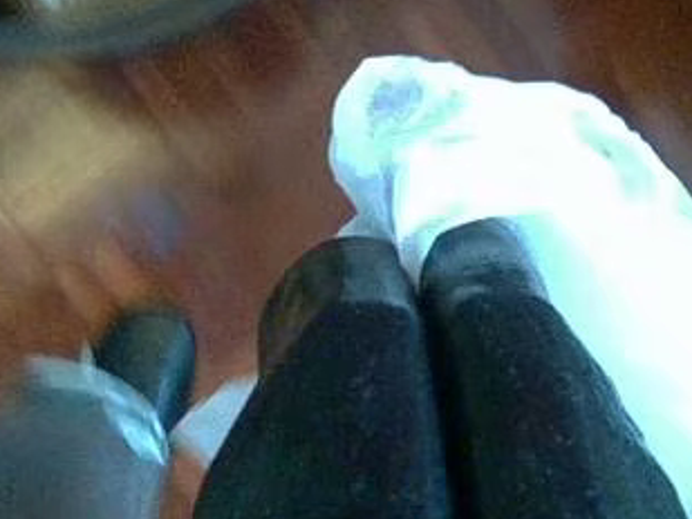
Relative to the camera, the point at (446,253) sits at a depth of 8.1 centimetres.
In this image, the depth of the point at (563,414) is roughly 6.1 centimetres.
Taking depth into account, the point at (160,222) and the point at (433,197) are 59.1 centimetres apart.
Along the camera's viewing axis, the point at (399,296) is 7.4 centimetres out.
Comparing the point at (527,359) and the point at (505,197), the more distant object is the point at (505,197).
